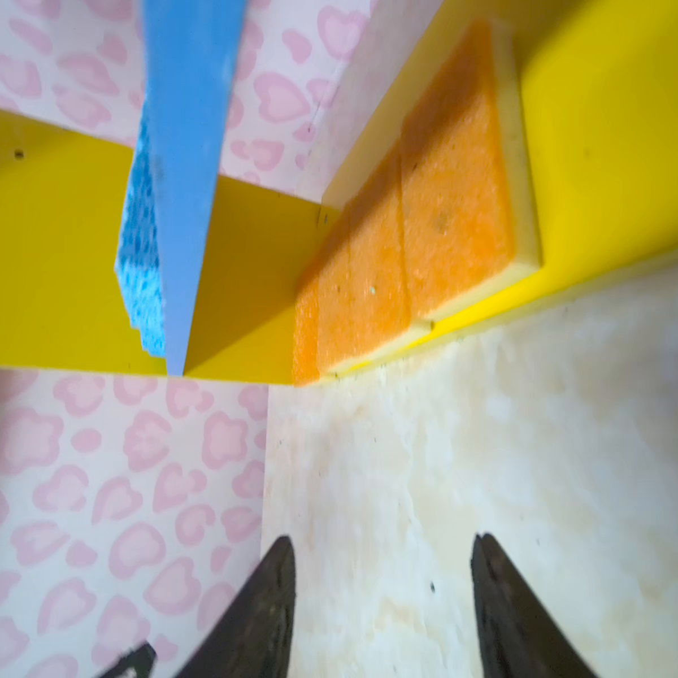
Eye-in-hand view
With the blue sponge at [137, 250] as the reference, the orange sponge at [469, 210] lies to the right in the picture.
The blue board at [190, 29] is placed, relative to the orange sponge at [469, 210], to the left in this shot.
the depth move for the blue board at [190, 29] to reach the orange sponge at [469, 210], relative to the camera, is farther
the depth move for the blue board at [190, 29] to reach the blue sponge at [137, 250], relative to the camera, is farther
